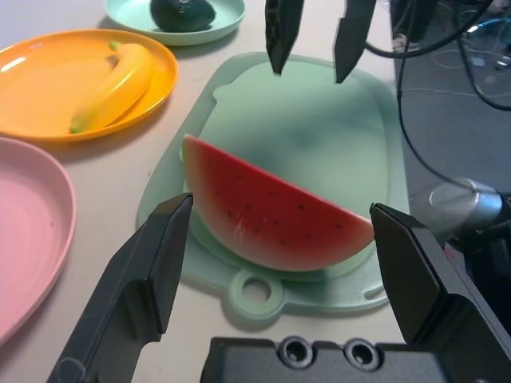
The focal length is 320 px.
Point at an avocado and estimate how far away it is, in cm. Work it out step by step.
Pixel: (172, 15)
Edges: (152, 15), (215, 15)
Size in pixels = 215 - 152 = 63 px
True size ≈ 8.7 cm
Depth = focal length * true size / size in pixels = 320 * 8.7 / 63 = 44.2 cm
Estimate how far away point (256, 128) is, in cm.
32.3
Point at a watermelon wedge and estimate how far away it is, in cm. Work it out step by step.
Pixel: (267, 219)
Edges: (186, 181), (346, 258)
Size in pixels = sqrt((346 - 186)^2 + (258 - 181)^2) = 178 px
True size ≈ 11.3 cm
Depth = focal length * true size / size in pixels = 320 * 11.3 / 178 = 20.3 cm
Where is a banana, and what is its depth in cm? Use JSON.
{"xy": [128, 80], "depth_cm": 31.9}
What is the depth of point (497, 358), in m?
0.066
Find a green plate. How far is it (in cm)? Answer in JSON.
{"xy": [130, 13], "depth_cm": 45.8}
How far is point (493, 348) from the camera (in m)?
0.067
